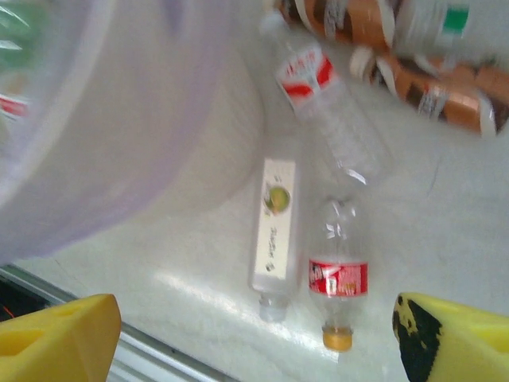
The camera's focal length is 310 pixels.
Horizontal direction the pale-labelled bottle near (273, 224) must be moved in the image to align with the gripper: left.
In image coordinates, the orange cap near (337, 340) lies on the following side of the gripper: right.
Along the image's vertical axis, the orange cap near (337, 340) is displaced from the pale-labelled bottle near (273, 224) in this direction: down.
